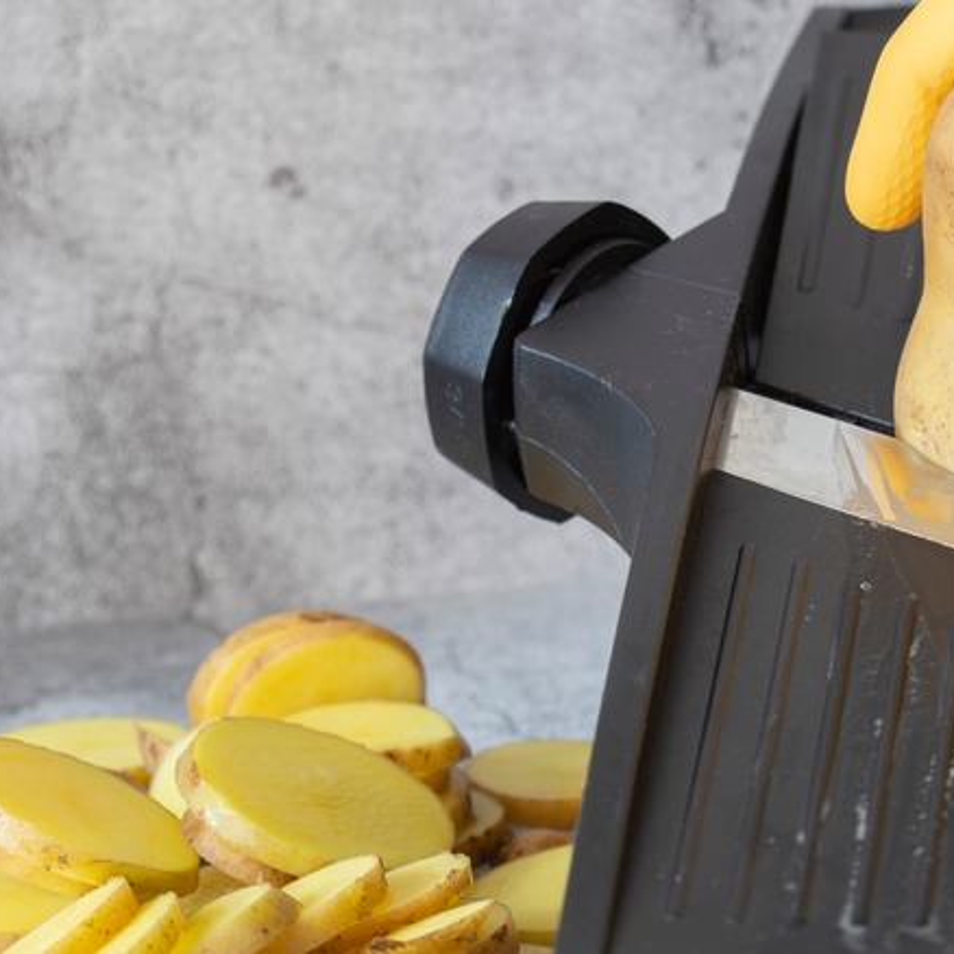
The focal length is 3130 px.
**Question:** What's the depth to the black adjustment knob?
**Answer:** I'd say 26.9 inches.

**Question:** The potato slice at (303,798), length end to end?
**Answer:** About 2.3 inches, I think.

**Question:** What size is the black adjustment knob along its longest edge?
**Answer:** Estimated 2.5 inches.

